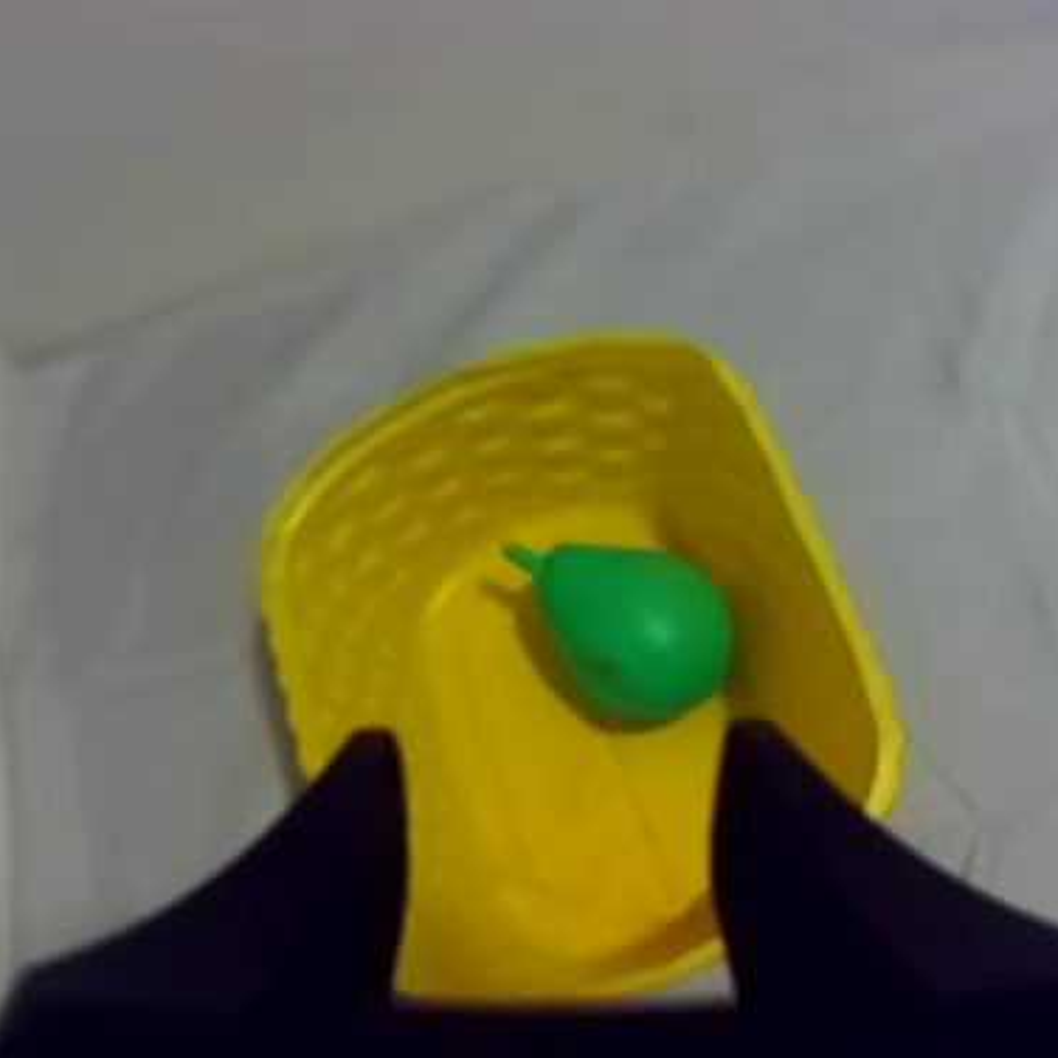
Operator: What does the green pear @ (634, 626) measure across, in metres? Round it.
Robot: about 0.08 m
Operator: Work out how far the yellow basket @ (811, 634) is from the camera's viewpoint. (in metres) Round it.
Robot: about 0.37 m
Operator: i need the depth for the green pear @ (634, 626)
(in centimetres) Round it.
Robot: about 43 cm
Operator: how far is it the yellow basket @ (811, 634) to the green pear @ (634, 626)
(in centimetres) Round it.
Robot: about 8 cm
